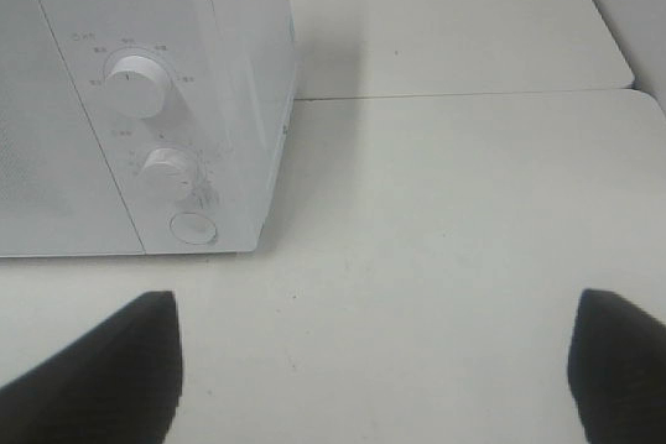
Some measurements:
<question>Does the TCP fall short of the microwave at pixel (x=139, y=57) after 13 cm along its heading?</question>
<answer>yep</answer>
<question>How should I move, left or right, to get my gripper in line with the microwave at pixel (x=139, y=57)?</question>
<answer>left</answer>
